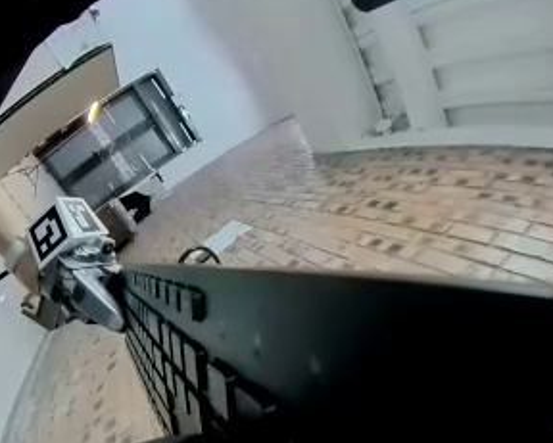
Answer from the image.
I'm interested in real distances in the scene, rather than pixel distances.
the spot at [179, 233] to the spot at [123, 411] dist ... 5.1 feet
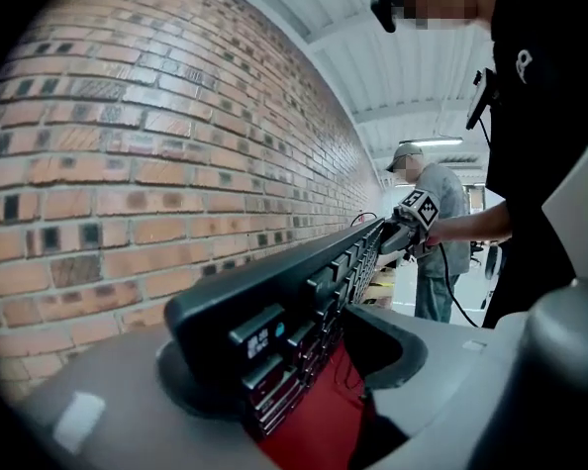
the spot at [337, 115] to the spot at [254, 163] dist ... 4.2 feet
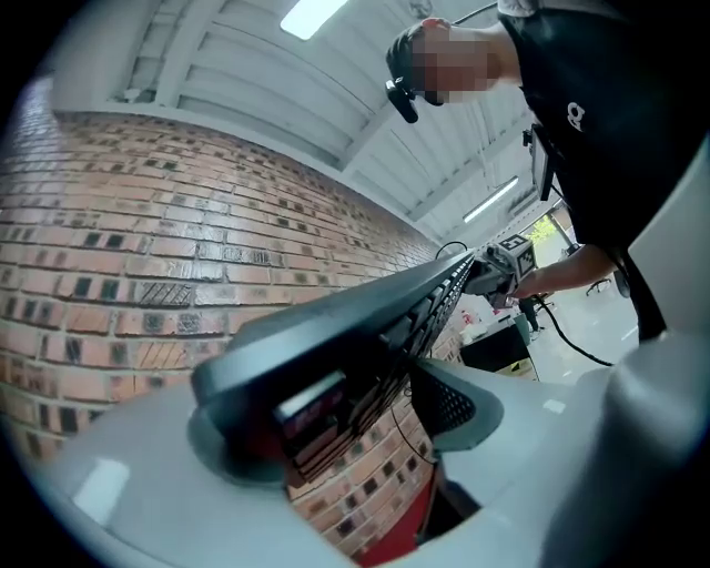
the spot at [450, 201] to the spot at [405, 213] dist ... 3.2 feet
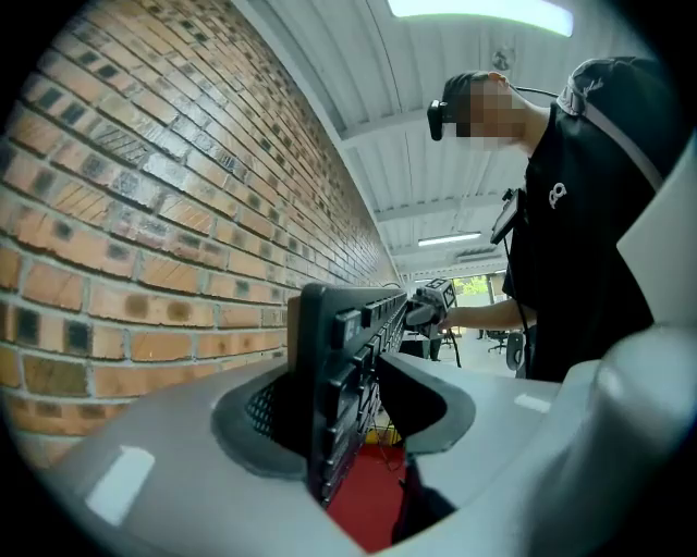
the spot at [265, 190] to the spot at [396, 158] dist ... 6.2 feet
